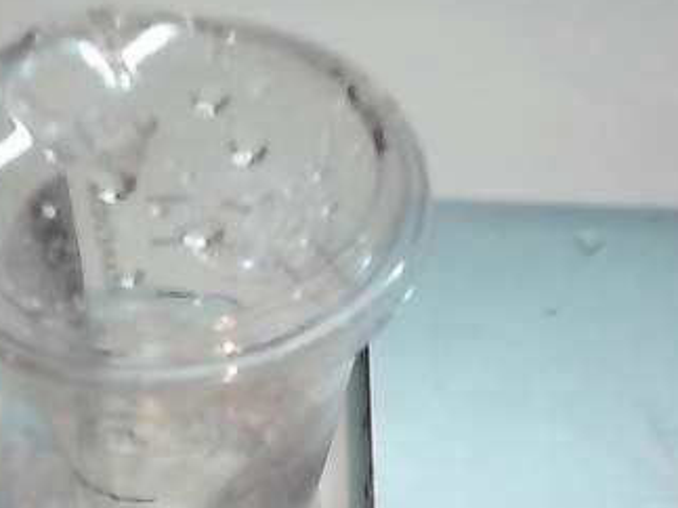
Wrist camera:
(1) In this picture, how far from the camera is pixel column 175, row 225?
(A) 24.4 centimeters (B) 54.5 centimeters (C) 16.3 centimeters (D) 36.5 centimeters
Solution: C
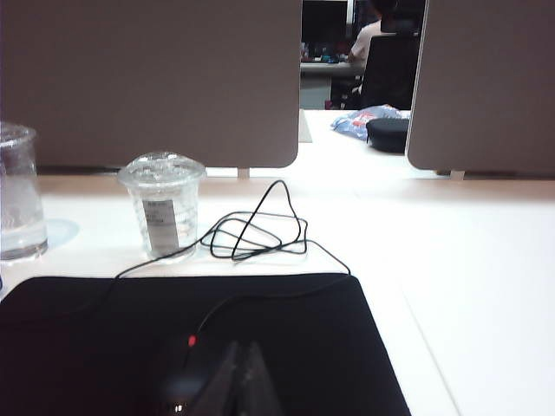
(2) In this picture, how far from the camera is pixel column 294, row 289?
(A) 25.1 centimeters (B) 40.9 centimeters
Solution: B
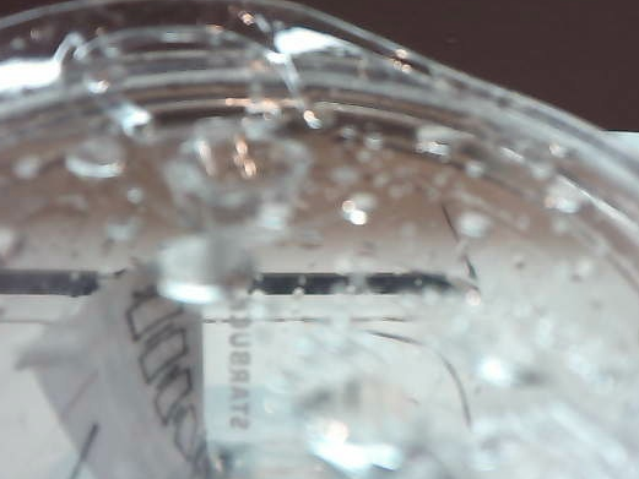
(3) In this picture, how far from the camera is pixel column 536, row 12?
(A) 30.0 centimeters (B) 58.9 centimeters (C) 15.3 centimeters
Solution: A
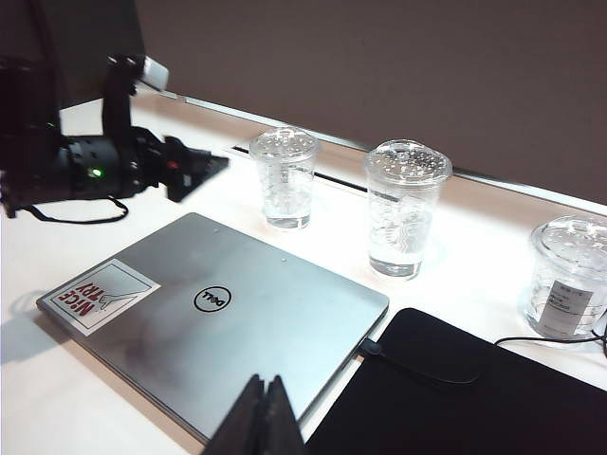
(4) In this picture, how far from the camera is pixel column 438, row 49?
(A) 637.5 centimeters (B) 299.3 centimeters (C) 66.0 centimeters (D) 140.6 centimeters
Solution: C
